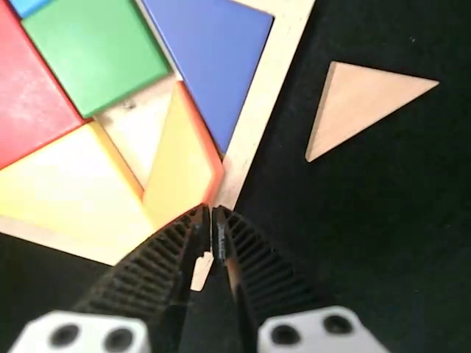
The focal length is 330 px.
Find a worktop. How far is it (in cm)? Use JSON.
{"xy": [368, 243], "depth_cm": 13.9}
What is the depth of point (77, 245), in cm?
14.1
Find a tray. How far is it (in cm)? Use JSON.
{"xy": [254, 140], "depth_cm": 12.4}
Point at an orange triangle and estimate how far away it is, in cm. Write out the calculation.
Position in the image: (180, 165)
Edge pixels: (156, 151), (222, 170)
Span in the image = sqrt((222 - 156)^2 + (170 - 151)^2) = 69 px
Actual span ≈ 2.7 cm
Depth = focal length * actual span / span in the image = 330 * 2.7 / 69 = 12.9 cm
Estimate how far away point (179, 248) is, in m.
0.104
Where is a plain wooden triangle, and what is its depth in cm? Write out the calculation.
Position in the image: (353, 103)
Edge pixels: (336, 61), (373, 123)
Span in the image = sqrt((373 - 336)^2 + (123 - 61)^2) = 72 px
Actual span ≈ 2.5 cm
Depth = focal length * actual span / span in the image = 330 * 2.5 / 72 = 11.5 cm
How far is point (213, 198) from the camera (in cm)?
13.1
